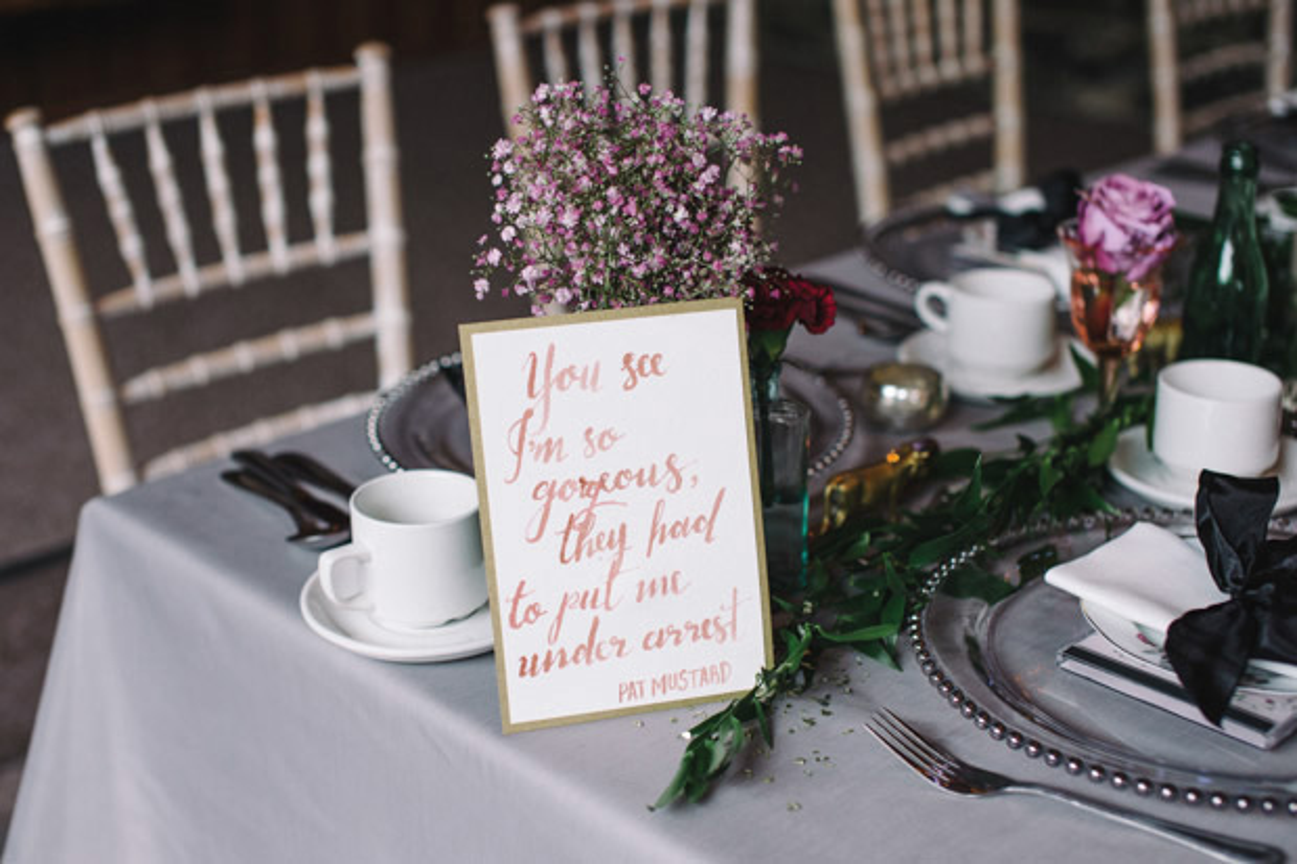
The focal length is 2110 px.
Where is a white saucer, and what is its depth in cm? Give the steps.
Position in the image: (986, 379)
Edges: (896, 356), (1080, 381)
Size in the image = sqrt((1080 - 896)**2 + (381 - 356)**2) = 186 px
Actual size ~ 14.5 cm
Depth = focal length * actual size / size in the image = 2110 * 14.5 / 186 = 164.5 cm
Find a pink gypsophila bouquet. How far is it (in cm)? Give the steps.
Position in the image: (628, 199)
Edges: (494, 216), (800, 162)
Size in the image = sqrt((800 - 494)**2 + (216 - 162)**2) = 311 px
Actual size ~ 18.1 cm
Depth = focal length * actual size / size in the image = 2110 * 18.1 / 311 = 122.8 cm
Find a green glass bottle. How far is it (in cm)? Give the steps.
Position in the image: (1229, 270)
Edges: (1220, 356), (1241, 141)
Size in the image = sqrt((1241 - 1220)**2 + (356 - 141)**2) = 216 px
Actual size ~ 16.5 cm
Depth = focal length * actual size / size in the image = 2110 * 16.5 / 216 = 161.2 cm
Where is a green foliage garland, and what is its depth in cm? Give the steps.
Position in the image: (908, 555)
Edges: (653, 806), (1147, 396)
Size in the image = sqrt((1147 - 653)**2 + (806 - 396)**2) = 642 px
Actual size ~ 41.5 cm
Depth = focal length * actual size / size in the image = 2110 * 41.5 / 642 = 136.4 cm
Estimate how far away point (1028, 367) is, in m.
1.635
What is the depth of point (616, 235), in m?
1.216
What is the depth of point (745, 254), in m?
1.235
